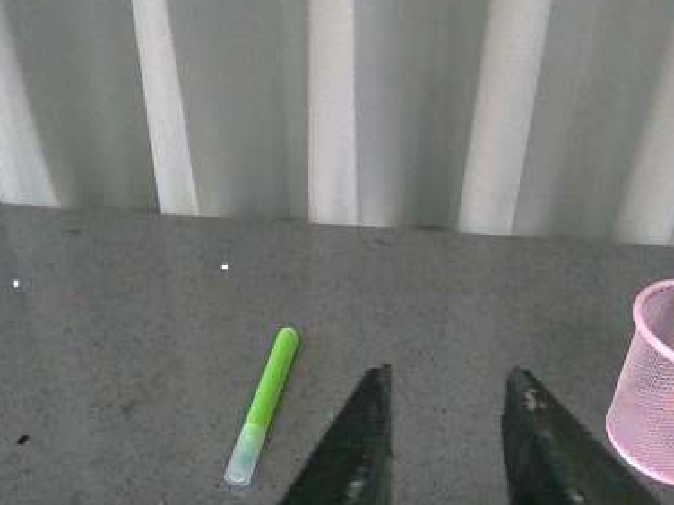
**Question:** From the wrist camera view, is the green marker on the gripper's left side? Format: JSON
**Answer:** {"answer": true}

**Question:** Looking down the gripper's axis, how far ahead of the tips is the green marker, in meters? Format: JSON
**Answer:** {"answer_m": 0.227}

